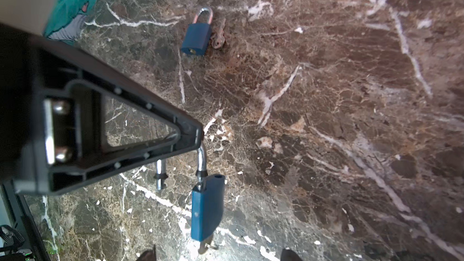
### Which of the lock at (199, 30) or the blue padlock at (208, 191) could the wrist camera touch with a shorter straight move?
The blue padlock

### Does the lock fail to be farther from the camera than the blue padlock?
No

### If the robot must leave behind whichever item appears nearer the bottom of the photo, which of the lock or the blue padlock does it take?
The lock

### If the photo is revealed on screen with a downward wipe, which of the blue padlock or the lock shows up first?
The lock

